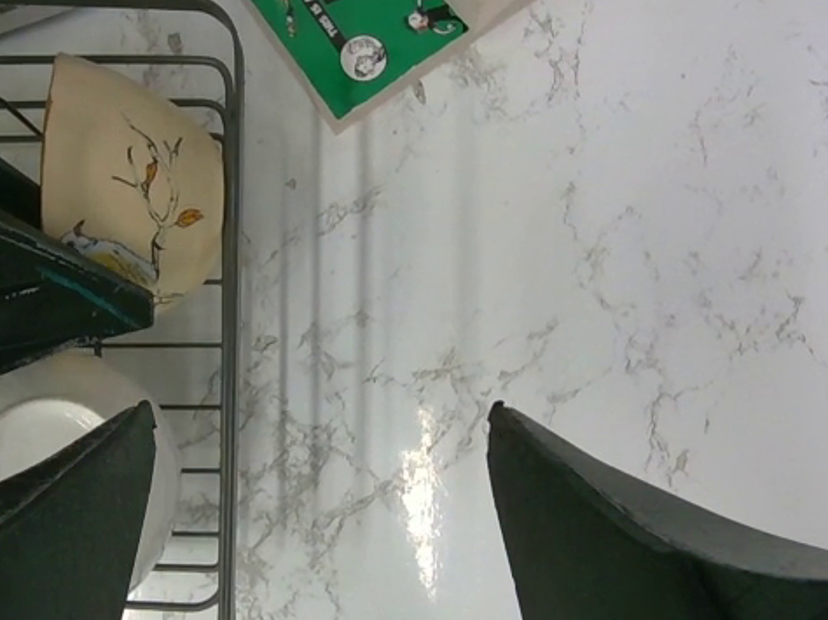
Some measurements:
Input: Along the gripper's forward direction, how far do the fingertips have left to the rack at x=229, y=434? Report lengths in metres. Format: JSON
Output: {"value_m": 0.099}
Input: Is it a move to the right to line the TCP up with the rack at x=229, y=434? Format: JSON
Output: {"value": false}
